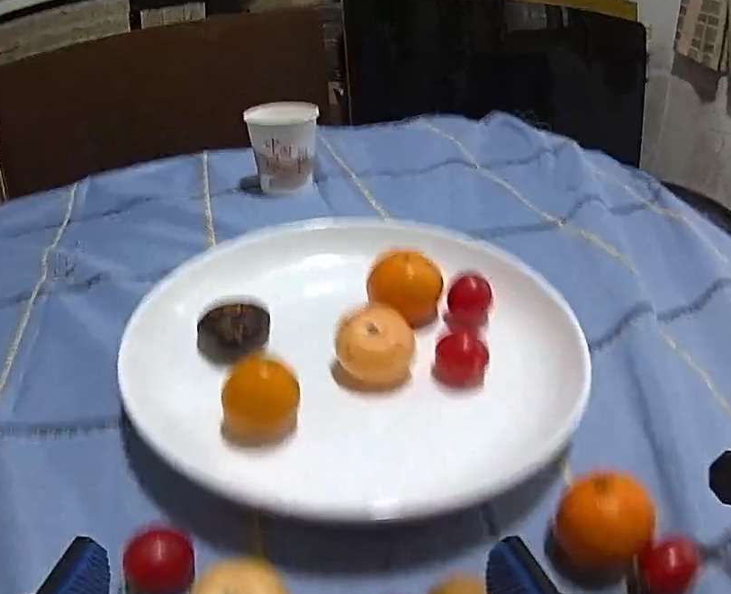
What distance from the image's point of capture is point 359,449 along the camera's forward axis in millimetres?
260

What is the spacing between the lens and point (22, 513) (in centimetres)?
21.8

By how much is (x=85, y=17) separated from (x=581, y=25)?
1309 mm

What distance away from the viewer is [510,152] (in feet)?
2.233

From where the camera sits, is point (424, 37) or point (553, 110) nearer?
point (424, 37)

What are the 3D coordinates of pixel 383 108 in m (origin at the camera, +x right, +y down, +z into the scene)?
(0.053, -0.480, 1.351)

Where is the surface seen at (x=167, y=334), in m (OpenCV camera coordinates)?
(-0.114, 0.020, 0.307)

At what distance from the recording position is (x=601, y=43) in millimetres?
1446

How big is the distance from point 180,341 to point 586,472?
0.778 ft

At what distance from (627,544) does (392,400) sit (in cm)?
14.3

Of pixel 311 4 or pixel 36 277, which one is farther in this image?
pixel 311 4

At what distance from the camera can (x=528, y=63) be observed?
1400 millimetres

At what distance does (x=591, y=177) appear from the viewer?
0.592 m

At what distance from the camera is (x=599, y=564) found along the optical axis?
197 mm

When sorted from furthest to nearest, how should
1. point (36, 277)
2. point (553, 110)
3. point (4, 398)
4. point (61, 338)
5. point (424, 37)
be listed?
point (553, 110) → point (424, 37) → point (36, 277) → point (61, 338) → point (4, 398)

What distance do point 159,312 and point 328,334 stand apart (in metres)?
0.103

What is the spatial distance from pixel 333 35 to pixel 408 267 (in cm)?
116.4

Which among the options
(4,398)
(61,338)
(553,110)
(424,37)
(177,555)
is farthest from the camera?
(553,110)

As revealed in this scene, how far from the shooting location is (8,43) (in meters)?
1.044

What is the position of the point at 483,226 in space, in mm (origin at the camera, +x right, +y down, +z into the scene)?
(107, -66, 493)

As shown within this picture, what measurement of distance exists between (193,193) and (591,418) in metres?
0.444

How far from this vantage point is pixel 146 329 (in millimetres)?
298

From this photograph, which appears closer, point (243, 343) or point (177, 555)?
point (177, 555)
